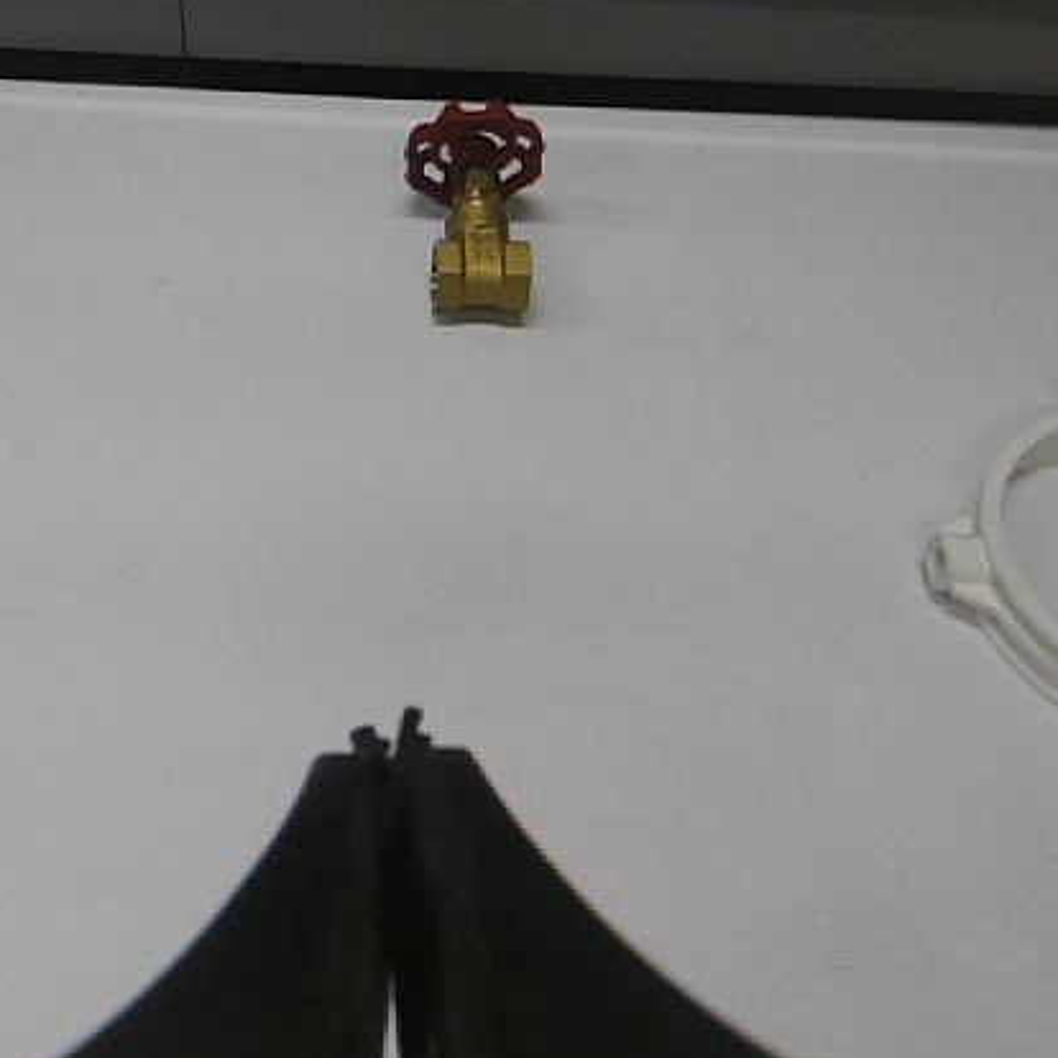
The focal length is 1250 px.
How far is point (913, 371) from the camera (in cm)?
45.1
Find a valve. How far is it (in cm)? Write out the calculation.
Pixel: (471, 157)
Edges: (475, 108), (475, 305)
Size in the image = 305 − 108 = 197 px
Physical size ≈ 7.2 cm
Depth = focal length × physical size ÷ size in the image = 1250 × 7.2 ÷ 197 = 45.7 cm
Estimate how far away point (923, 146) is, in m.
0.530
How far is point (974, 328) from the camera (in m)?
0.466
